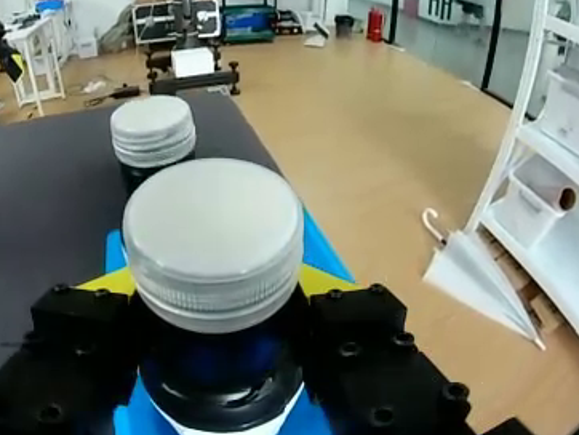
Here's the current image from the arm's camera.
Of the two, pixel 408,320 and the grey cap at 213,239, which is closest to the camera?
The grey cap at 213,239, I think.

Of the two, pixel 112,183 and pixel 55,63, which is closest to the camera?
Pixel 112,183, I think.

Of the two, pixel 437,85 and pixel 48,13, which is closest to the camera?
Pixel 48,13, I think.

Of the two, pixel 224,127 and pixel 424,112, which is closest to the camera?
Pixel 224,127, I think.

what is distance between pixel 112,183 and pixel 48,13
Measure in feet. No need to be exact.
The distance is about 9 feet.

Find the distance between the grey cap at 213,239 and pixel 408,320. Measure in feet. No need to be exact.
Roughly 4 feet.

